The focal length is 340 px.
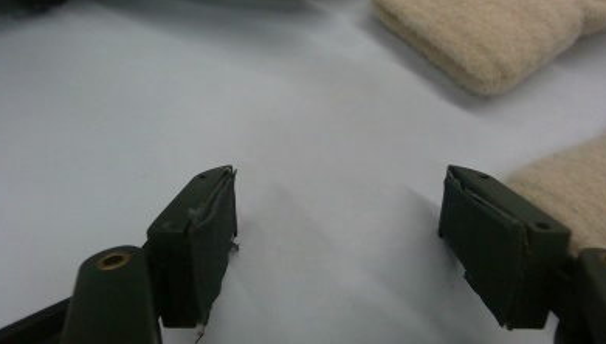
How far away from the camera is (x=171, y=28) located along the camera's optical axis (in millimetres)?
158

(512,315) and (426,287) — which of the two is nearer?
(512,315)

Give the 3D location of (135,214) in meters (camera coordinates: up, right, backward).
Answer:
(-0.014, -0.055, -0.111)

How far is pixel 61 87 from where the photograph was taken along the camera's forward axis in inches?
5.56

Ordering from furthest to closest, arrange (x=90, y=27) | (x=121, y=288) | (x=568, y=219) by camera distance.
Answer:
(x=90, y=27) → (x=568, y=219) → (x=121, y=288)

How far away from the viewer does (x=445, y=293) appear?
96mm

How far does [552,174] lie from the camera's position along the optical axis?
9.7cm

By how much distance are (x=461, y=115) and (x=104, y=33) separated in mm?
163

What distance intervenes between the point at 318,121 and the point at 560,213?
0.264 ft

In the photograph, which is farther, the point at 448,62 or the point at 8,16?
the point at 8,16

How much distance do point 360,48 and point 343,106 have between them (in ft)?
0.112

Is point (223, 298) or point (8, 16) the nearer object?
point (223, 298)

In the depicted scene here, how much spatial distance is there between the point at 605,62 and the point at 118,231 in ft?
0.664

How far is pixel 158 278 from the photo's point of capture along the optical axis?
0.063 metres

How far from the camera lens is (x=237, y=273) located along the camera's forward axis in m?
0.101

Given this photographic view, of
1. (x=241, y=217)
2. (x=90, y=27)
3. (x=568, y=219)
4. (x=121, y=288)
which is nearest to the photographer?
(x=121, y=288)

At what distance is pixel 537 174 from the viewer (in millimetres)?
98

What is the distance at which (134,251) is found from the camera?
0.061 metres

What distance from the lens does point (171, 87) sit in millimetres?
139

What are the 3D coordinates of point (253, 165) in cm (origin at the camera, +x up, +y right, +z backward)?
(0.2, -1.7, -11.9)

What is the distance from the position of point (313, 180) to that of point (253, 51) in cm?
6.9

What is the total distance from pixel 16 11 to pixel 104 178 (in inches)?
4.66

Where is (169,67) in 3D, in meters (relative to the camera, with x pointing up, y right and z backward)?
(0.045, -0.057, -0.145)
